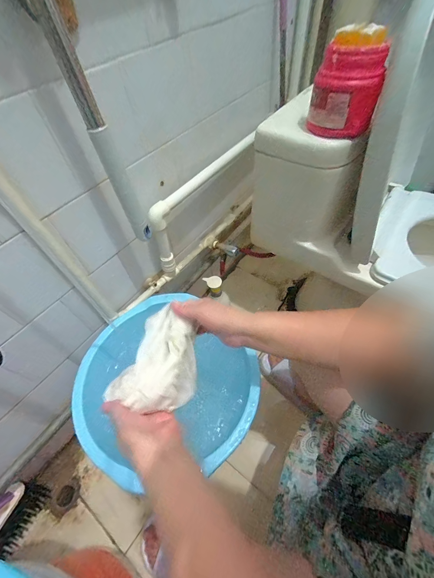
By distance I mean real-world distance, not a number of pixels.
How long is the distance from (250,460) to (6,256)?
758 millimetres

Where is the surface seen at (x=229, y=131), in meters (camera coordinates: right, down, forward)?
(0.046, -0.589, 0.955)

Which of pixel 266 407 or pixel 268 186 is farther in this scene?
pixel 266 407

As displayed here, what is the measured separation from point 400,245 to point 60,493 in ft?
3.79

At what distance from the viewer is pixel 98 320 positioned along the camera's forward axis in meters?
0.62

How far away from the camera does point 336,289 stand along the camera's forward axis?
3.193 ft

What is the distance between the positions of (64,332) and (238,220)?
585mm

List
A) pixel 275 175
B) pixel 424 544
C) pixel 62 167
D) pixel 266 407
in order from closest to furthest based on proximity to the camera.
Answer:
pixel 424 544 < pixel 62 167 < pixel 275 175 < pixel 266 407

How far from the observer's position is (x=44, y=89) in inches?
13.80

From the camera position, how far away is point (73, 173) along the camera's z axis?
428 millimetres

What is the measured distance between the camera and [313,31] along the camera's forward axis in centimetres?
77.1

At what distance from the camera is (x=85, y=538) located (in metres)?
0.64

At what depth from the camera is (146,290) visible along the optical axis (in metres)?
0.69

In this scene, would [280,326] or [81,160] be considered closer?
[280,326]

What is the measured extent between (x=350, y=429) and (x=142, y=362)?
0.33 m

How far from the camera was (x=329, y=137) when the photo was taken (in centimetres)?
41.6

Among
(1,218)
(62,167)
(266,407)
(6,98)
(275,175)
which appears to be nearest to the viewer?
(6,98)

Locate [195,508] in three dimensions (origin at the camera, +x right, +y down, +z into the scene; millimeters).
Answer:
(-21, 224, 260)

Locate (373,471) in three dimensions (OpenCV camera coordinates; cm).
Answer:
(22.2, 25.9, 36.2)

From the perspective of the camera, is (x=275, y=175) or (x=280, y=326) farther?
(x=275, y=175)

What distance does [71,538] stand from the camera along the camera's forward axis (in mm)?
637

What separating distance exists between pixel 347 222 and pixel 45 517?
3.438ft

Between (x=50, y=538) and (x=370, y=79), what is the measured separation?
1.16 m
